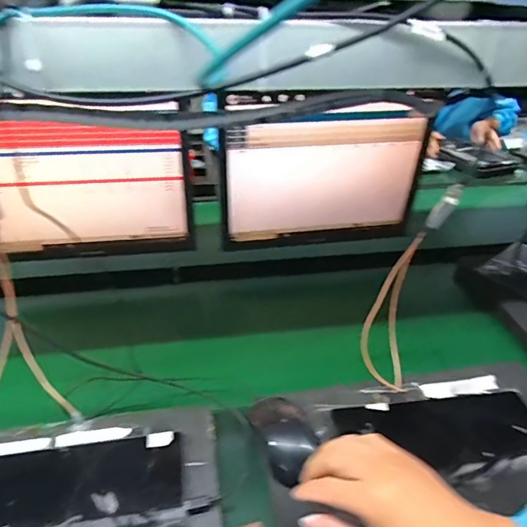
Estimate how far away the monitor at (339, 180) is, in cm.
78.1
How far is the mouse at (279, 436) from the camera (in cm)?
51.1
